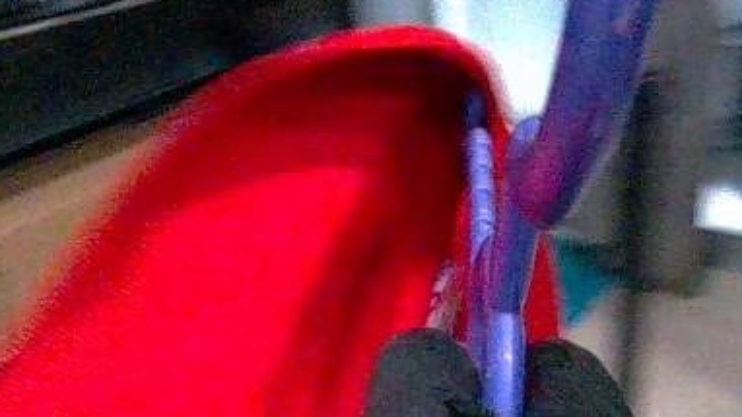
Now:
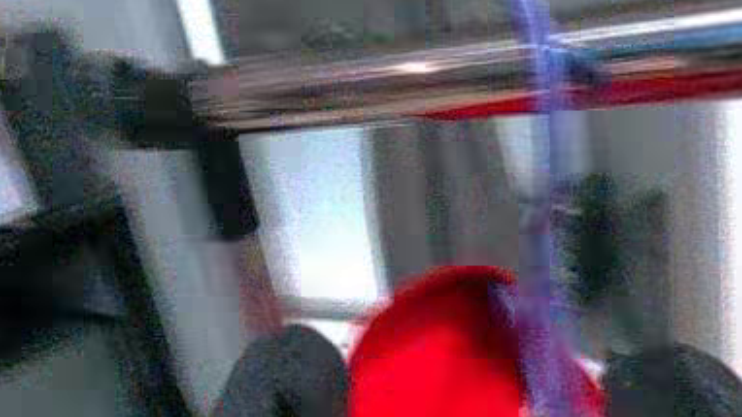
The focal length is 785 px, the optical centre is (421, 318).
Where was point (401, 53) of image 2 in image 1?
out of view
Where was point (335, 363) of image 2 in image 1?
on the gripper
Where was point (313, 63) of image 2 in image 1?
out of view
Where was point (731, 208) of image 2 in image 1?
out of view
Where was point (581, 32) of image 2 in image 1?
out of view
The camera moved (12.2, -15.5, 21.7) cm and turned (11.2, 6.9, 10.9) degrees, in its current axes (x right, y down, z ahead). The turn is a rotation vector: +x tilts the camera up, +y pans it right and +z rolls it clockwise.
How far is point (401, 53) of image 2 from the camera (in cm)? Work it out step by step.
Same point in image 1: out of view, so can't triangulate
Estimated depth ≈ 21.7 cm
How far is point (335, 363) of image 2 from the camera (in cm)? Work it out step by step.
Same point in image 1: it moves with the camera, so can't triangulate
Estimated depth ≈ 9.2 cm
